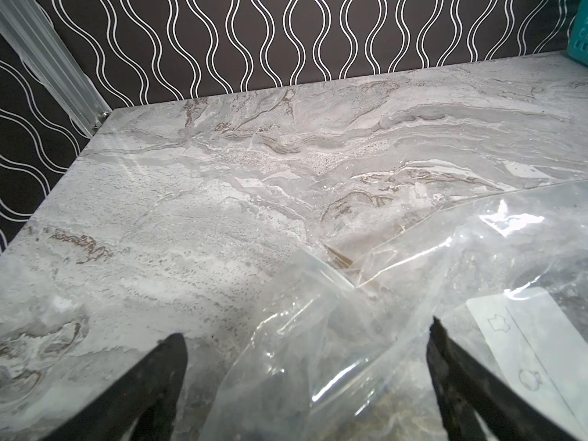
Input: What's the z-distance of pixel <343, 193> from the camera in centimeters? Answer in JSON.
Output: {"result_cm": 22.1}
Input: In this picture, how far from the camera is pixel <348, 91> in centimeters? Answer in JSON.
Output: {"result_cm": 33.2}
Input: Distance, pixel <488, 249> to pixel <348, 91> in centimeters? Answer in JSON.
Output: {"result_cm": 25.6}
Input: camera to pixel <16, 71> distance pls
Measure in centimeters. Answer in JSON.
Output: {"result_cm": 31.8}
Input: Depth of pixel <352, 63> from the viewer in centimeters? Answer in JSON.
Output: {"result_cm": 38.2}
Input: Tell me the distance from the viewpoint to pixel <452, 235>. Measure in centimeters. Answer in JSON.
Output: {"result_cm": 18.2}
